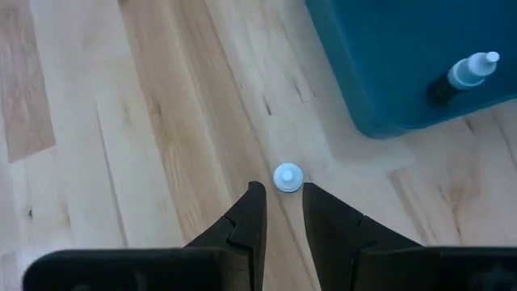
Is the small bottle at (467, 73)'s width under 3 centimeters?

yes

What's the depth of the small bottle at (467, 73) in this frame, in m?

It's 0.152 meters away.

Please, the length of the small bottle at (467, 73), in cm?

Roughly 4.8 centimeters.

